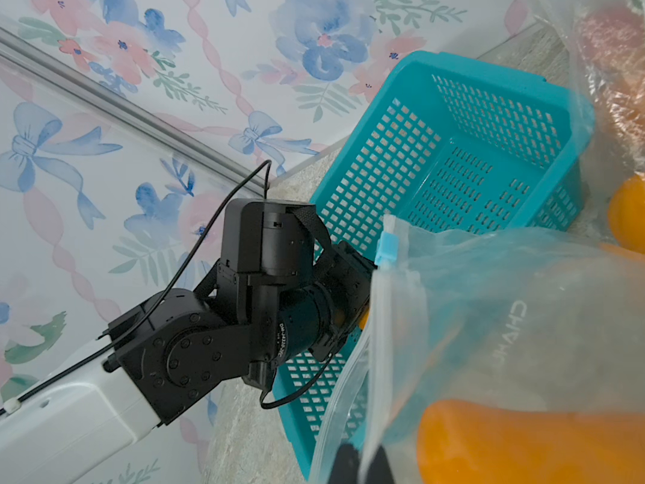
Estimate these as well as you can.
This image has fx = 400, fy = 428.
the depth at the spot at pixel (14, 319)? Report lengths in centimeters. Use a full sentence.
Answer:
From the viewpoint of this photo, the spot at pixel (14, 319) is 64.6 centimeters away.
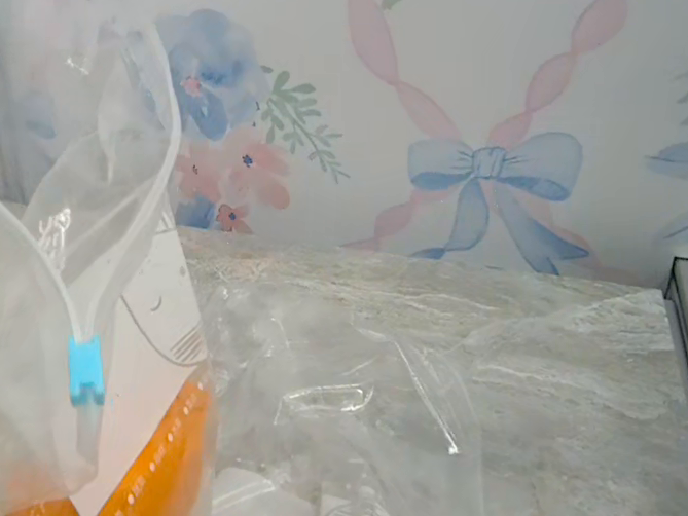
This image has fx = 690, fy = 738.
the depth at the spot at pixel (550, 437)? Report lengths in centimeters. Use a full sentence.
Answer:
From the viewpoint of this photo, the spot at pixel (550, 437) is 51.1 centimeters away.
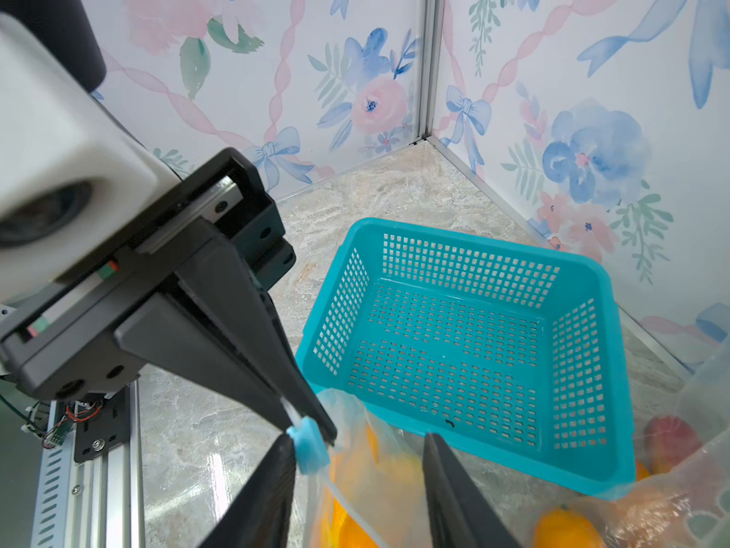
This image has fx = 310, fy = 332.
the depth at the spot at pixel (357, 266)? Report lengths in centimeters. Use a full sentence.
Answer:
From the viewpoint of this photo, the spot at pixel (357, 266) is 48.4 centimeters away.
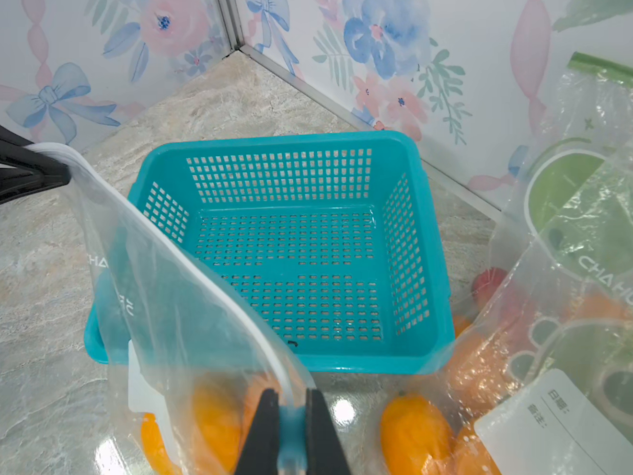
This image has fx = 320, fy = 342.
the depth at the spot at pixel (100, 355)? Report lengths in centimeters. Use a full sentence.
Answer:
From the viewpoint of this photo, the spot at pixel (100, 355) is 29.8 centimeters away.
